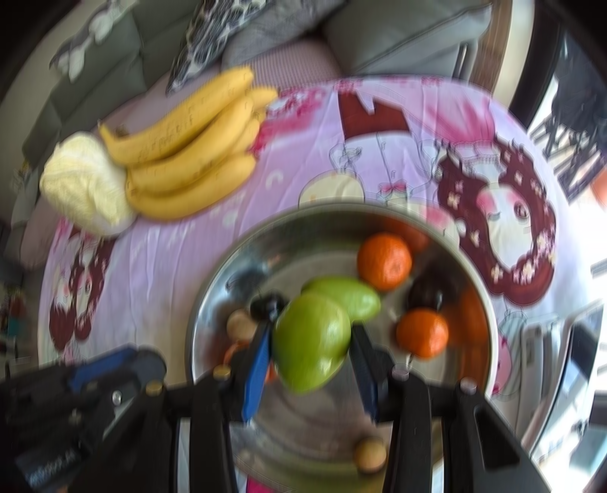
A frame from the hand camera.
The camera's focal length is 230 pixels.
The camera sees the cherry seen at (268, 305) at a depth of 0.169 m.
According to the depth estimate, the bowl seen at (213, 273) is 0.174 m from the camera.
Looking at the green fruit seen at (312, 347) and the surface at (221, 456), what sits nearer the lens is the surface at (221, 456).
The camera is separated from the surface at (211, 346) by 0.171 m.
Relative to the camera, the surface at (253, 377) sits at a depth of 0.080 m.
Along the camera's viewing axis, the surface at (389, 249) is 0.151 m out.
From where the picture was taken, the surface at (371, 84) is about 0.256 m away.
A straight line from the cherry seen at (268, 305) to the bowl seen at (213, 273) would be 0.051 m long.
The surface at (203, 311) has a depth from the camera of 0.170 m.
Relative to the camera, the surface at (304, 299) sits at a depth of 0.111 m.
